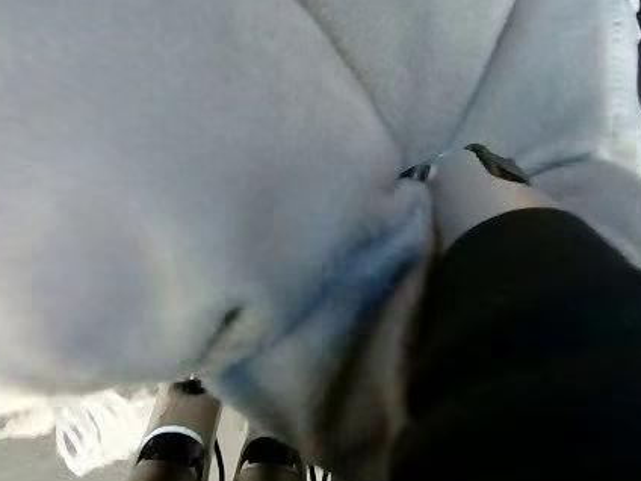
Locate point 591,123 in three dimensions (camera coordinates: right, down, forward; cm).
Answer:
(5.9, -2.6, 10.3)

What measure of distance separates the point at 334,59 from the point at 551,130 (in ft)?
0.18

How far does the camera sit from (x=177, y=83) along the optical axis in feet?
0.22

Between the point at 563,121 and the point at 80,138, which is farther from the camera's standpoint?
the point at 563,121

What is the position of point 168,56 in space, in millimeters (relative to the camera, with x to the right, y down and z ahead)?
(-22, -27, 67)

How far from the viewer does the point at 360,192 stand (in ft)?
0.26

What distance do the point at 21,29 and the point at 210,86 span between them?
25mm

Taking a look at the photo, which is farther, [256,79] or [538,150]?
[538,150]

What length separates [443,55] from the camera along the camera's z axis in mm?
95

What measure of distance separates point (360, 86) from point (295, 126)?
0.060 feet

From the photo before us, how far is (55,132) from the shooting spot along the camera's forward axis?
6.2 cm

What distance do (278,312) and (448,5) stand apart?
0.07 metres

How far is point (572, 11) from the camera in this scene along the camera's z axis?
0.10m

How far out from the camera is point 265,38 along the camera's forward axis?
0.241 ft

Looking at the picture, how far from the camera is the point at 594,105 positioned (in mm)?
103

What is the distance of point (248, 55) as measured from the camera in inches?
2.83

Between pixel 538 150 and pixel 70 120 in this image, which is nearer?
pixel 70 120

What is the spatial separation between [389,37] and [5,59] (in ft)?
0.21

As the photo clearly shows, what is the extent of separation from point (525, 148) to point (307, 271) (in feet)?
0.20

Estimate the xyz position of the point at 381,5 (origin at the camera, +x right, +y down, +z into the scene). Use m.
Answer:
(0.011, -0.043, 0.086)

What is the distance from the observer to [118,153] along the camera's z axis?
0.212 ft
